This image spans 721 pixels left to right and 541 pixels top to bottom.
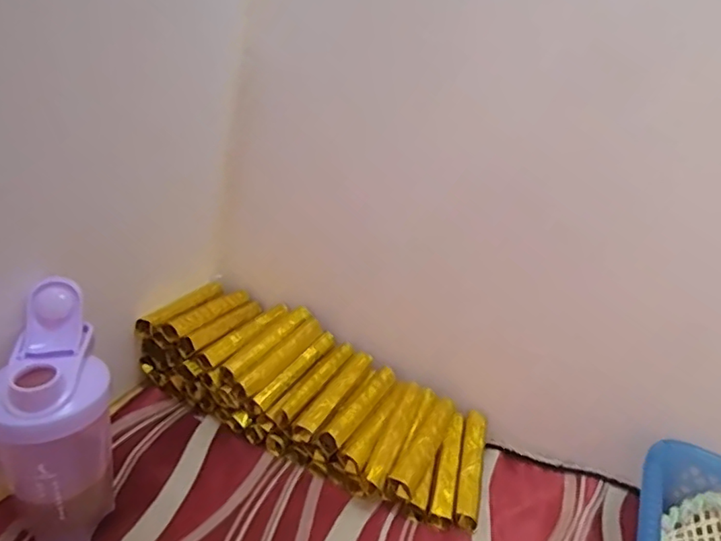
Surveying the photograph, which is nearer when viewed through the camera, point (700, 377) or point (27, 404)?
point (27, 404)

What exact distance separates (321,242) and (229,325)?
24.4 centimetres

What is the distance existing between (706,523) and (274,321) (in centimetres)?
47.7

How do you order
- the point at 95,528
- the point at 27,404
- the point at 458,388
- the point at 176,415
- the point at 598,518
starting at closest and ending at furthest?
the point at 27,404
the point at 95,528
the point at 598,518
the point at 176,415
the point at 458,388

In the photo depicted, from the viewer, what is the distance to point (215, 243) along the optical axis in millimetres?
735

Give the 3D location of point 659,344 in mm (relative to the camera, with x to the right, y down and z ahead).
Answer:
(362, 89, 657)

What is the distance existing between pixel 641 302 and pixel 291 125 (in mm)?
491

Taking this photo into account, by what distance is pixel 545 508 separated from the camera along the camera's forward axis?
54.5 centimetres

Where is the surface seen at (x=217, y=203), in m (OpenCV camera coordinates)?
(-0.186, -0.087, 0.694)

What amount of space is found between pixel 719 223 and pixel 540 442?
33.8 centimetres

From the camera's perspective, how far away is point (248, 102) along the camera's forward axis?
617 mm

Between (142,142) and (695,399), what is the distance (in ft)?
2.219

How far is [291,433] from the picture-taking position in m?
0.560

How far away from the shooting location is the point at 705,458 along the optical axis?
0.513m

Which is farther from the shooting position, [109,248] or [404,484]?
[109,248]

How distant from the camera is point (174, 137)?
0.566 m

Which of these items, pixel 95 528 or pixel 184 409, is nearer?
pixel 95 528

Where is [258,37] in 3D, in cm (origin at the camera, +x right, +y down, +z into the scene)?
(-11.0, -25.1, 57.1)

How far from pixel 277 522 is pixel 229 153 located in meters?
0.410

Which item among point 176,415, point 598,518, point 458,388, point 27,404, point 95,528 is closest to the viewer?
point 27,404

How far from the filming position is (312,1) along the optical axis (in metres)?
0.591

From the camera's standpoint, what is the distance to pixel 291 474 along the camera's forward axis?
55.1cm

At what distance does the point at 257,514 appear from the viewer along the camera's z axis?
0.509 m
